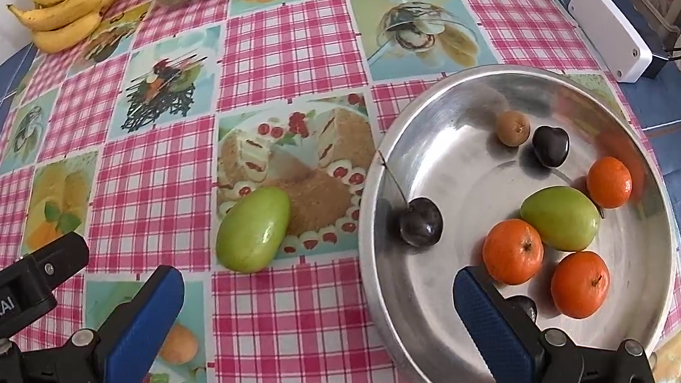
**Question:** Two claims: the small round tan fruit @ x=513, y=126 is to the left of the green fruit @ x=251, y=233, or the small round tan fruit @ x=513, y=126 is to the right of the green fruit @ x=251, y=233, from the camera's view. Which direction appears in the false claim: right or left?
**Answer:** left

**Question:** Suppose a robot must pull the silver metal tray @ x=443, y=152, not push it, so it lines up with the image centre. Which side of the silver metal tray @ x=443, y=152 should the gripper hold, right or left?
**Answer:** left

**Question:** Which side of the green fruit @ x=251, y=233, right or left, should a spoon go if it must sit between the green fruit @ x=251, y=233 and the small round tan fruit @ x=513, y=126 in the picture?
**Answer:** right

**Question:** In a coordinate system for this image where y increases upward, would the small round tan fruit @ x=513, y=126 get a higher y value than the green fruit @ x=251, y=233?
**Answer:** yes

